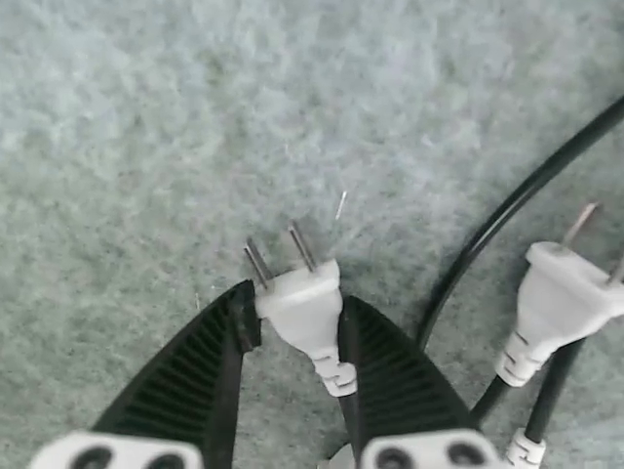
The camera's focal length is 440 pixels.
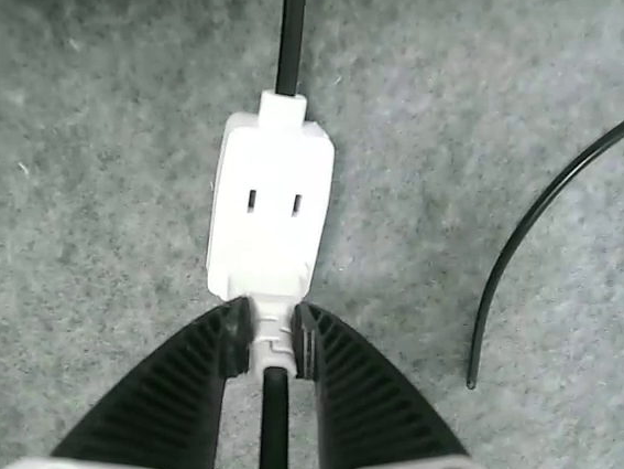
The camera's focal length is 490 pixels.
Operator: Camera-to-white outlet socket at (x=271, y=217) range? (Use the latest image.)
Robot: The camera is separated from the white outlet socket at (x=271, y=217) by 14 centimeters.
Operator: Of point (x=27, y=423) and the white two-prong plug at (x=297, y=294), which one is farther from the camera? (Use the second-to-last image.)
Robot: Out of the white two-prong plug at (x=297, y=294) and point (x=27, y=423), the one further from the camera is point (x=27, y=423).
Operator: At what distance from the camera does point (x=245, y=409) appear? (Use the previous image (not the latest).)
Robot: The range from the camera to point (x=245, y=409) is 15 centimeters.
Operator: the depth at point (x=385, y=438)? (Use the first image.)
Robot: Point (x=385, y=438) sits 8 centimeters from the camera.
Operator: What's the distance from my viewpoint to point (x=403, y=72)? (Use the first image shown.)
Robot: Looking through the camera, point (x=403, y=72) is about 10 centimeters away.
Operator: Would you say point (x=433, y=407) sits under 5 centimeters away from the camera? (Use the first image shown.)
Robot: no
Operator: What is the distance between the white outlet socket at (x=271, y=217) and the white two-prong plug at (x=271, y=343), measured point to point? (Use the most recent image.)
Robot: The direct distance between the white outlet socket at (x=271, y=217) and the white two-prong plug at (x=271, y=343) works out to 3 centimeters.
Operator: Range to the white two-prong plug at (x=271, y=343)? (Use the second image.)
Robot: The distance from the camera to the white two-prong plug at (x=271, y=343) is 12 centimeters.
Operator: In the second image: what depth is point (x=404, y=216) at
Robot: As far as I can tell, point (x=404, y=216) is 16 centimeters from the camera.
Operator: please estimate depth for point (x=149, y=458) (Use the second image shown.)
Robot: In camera coordinates, point (x=149, y=458) has a depth of 8 centimeters.
